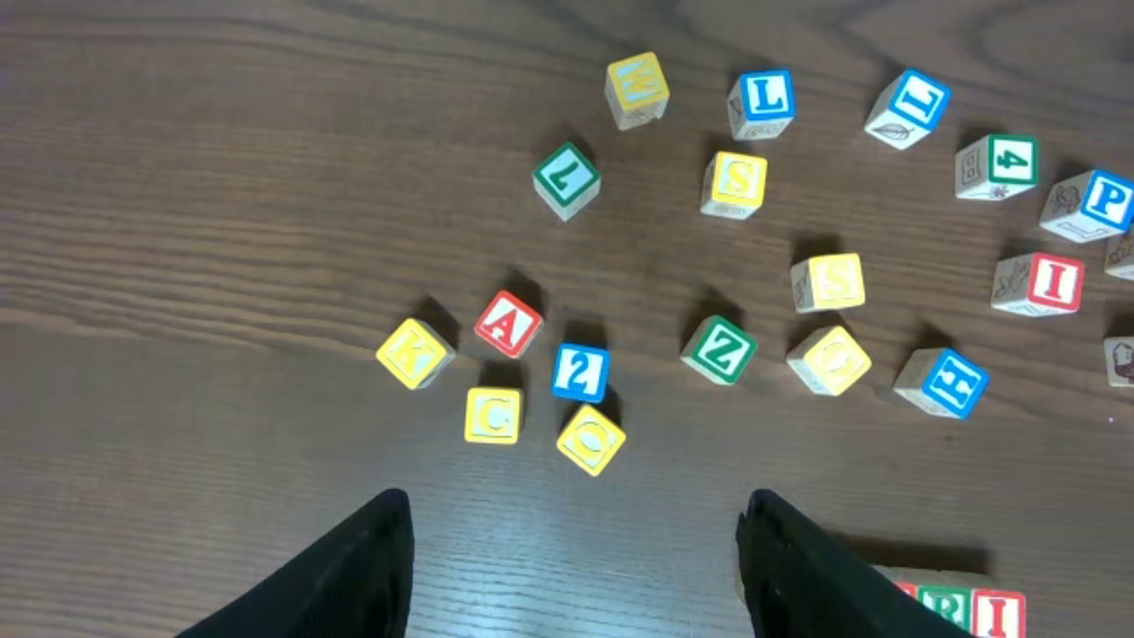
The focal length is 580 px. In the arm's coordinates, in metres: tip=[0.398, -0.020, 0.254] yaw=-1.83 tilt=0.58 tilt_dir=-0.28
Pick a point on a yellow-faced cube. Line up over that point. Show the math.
Yellow-faced cube: at (592, 436)
Spot straight below the gripper: (560, 425)
Offset right in the image ≈ 0.018 m
Offset up in the image ≈ -0.005 m
Image right, in the arm's axes = (cos(yaw), sin(yaw)) = (cos(-1.83), sin(-1.83)) = (-0.256, -0.967)
Image up, in the arm's axes = (-sin(yaw), cos(yaw)) = (0.967, -0.256)
Move = offset right · image right + offset up · image up = 0.018 · (-0.256, -0.967) + (-0.005) · (0.967, -0.256) = (-0.009, -0.016) m
Goal = tip + move = (0.398, -0.020) + (-0.009, -0.016) = (0.389, -0.036) m
Length of the move = √((-0.009)² + (-0.016)²) = 0.018 m
Lined up already (within 0.02 m)? 0.018 < 0.02, so yes
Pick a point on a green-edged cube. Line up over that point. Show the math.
Green-edged cube: at (718, 353)
Spot straight below the gripper: (560, 425)
Offset right in the image ≈ 0.089 m
Offset up in the image ≈ 0.043 m
Image right, in the arm's axes = (cos(yaw), sin(yaw)) = (cos(-1.83), sin(-1.83)) = (-0.256, -0.967)
Image up, in the arm's axes = (-sin(yaw), cos(yaw)) = (0.967, -0.256)
Move = offset right · image right + offset up · image up = 0.089 · (-0.256, -0.967) + 0.043 · (0.967, -0.256) = (0.019, -0.097) m
Goal = tip + move = (0.398, -0.020) + (0.019, -0.097) = (0.417, -0.117) m
Length of the move = √(0.019² + (-0.097)²) = 0.099 m
Lined up already (within 0.02 m)? 0.099 ≥ 0.02, so no
